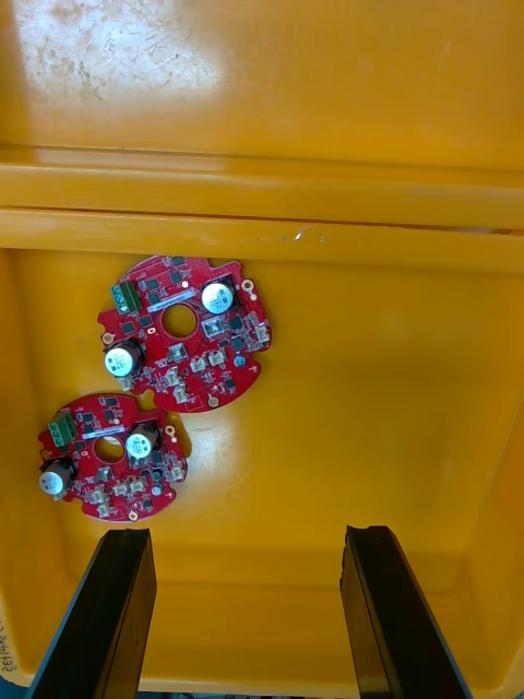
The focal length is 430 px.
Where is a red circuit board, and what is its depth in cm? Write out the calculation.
Pixel: (126, 488)
Edge pixels: (43, 458), (183, 458)
Size in pixels = 183 − 43 = 140 px
Actual size ≈ 9.1 cm
Depth = focal length × actual size ÷ size in pixels = 430 × 9.1 ÷ 140 = 27.9 cm
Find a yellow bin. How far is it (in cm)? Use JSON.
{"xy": [370, 188], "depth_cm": 15.5}
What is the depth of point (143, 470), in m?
0.272
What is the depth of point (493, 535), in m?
0.286
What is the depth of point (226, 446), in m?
0.277
